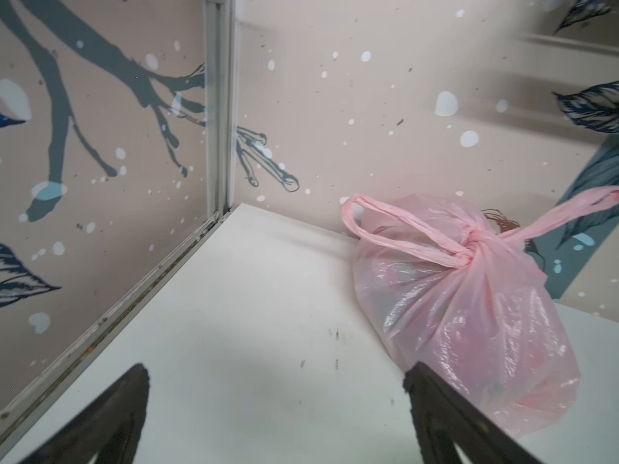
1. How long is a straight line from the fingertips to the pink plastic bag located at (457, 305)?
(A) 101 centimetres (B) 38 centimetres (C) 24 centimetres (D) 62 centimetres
(C)
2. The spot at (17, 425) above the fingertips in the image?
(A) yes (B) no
(B)
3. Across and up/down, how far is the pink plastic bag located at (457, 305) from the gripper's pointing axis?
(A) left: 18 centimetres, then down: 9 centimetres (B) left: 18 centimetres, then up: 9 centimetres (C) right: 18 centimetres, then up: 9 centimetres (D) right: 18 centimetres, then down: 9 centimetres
(D)
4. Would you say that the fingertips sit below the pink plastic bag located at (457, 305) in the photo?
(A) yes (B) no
(A)
